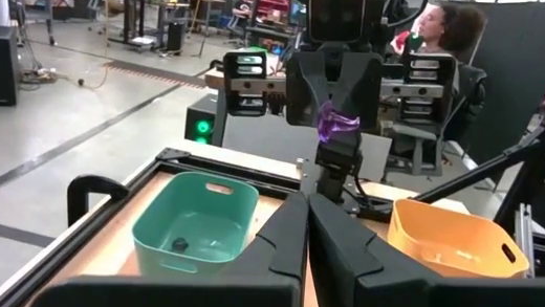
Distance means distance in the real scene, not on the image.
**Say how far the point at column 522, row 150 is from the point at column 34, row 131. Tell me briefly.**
Straight line: 3.12 metres.

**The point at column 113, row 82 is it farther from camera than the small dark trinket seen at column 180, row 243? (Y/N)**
Y

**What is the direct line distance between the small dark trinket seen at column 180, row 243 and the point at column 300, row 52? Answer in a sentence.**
It's about 0.37 metres.

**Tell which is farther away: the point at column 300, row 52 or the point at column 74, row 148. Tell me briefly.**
Farther: the point at column 74, row 148

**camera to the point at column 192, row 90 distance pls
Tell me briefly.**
Roughly 4.38 metres from the viewpoint.

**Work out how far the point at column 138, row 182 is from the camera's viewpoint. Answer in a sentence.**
I'd say 0.65 metres.

